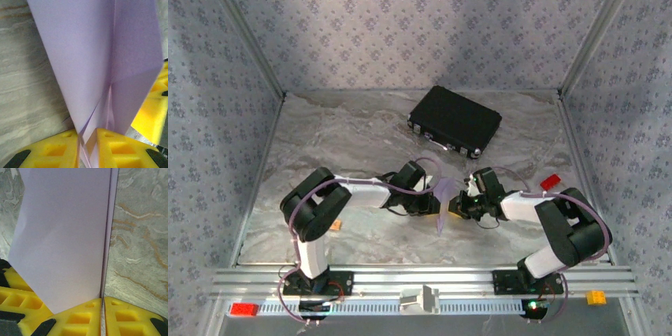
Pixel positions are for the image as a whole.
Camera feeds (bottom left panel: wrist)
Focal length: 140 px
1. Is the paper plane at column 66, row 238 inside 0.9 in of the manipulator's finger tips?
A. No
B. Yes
A.
